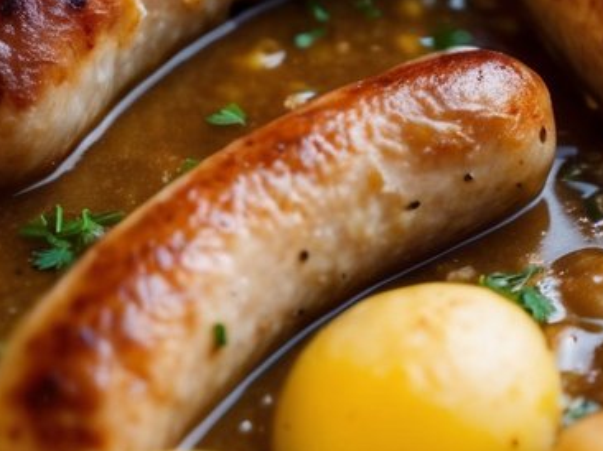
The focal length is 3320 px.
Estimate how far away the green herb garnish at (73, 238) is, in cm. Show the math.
Endpoints: (31, 265), (120, 217)
Physical size ≈ 1.9 cm
Size in the image = √((120 − 31)² + (265 − 217)²) = 101 px
Distance = focal length × physical size / size in the image = 3320 × 1.9 / 101 = 62.5 cm
